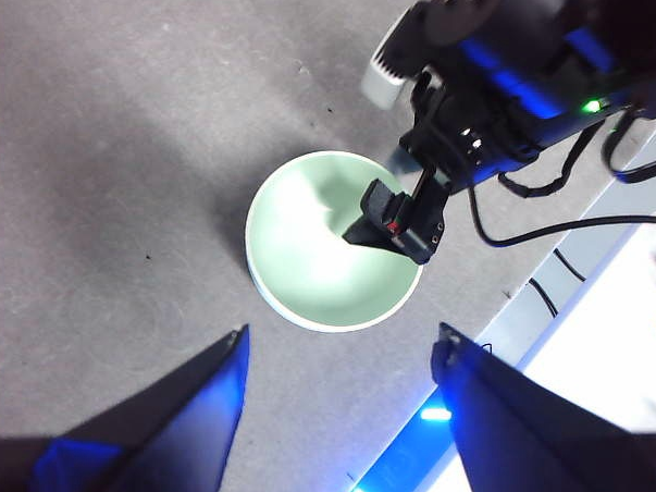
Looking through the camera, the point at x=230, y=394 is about 0.11 metres away.
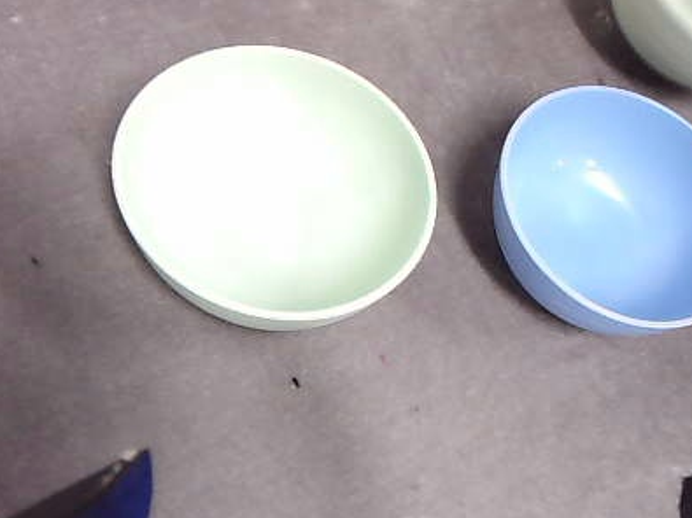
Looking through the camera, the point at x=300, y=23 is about 0.47 metres away.
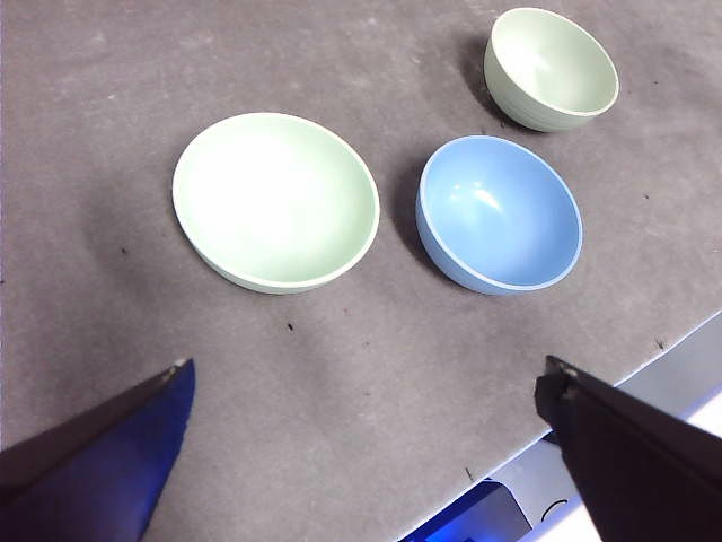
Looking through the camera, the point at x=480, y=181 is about 0.45 metres away.
